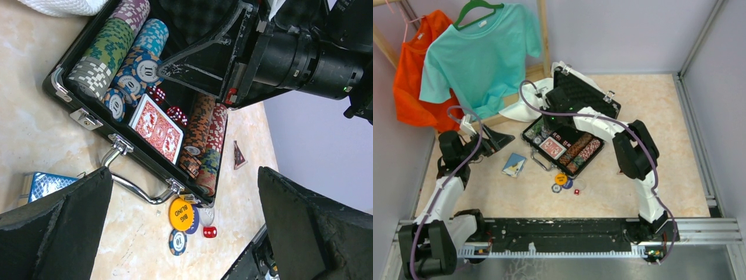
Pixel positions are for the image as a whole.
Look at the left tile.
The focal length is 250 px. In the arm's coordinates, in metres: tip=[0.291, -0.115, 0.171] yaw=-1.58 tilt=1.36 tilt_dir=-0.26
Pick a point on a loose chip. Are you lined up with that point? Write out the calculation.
Loose chip: pixel (177, 240)
Where the gripper would land if lowered straight down: (59, 198)
Error right in the picture ≈ 0.187 m
Error up in the picture ≈ -0.039 m
Picture right, in the arm's axes = (cos(yaw), sin(yaw)) = (cos(-1.58), sin(-1.58)) = (-0.009, -1.000)
Picture up, in the arm's axes = (-sin(yaw), cos(yaw)) = (1.000, -0.009)
Move = error right × picture right + error up × picture up = 0.187 × (-0.009, -1.000) + (-0.039) × (1.000, -0.009) = (-0.041, -0.187) m
New position = tip + move = (0.291, -0.115) + (-0.041, -0.187) = (0.250, -0.302) m
Distance to move = √((-0.041)² + (-0.187)²) = 0.191 m
Lined up (within 0.02 m)? 0.191 ≥ 0.02, so no
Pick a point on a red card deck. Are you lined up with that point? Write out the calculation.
Red card deck: pixel (157, 128)
Where the gripper would land if lowered straight down: (59, 198)
Error right in the picture ≈ 0.100 m
Error up in the picture ≈ 0.102 m
Picture right, in the arm's axes = (cos(yaw), sin(yaw)) = (cos(-1.58), sin(-1.58)) = (-0.009, -1.000)
Picture up, in the arm's axes = (-sin(yaw), cos(yaw)) = (1.000, -0.009)
Move = error right × picture right + error up × picture up = 0.100 × (-0.009, -1.000) + 0.102 × (1.000, -0.009) = (0.101, -0.101) m
New position = tip + move = (0.291, -0.115) + (0.101, -0.101) = (0.392, -0.216) m
Distance to move = √(0.101² + (-0.101)²) = 0.143 m
Lined up (within 0.02 m)? 0.143 ≥ 0.02, so no
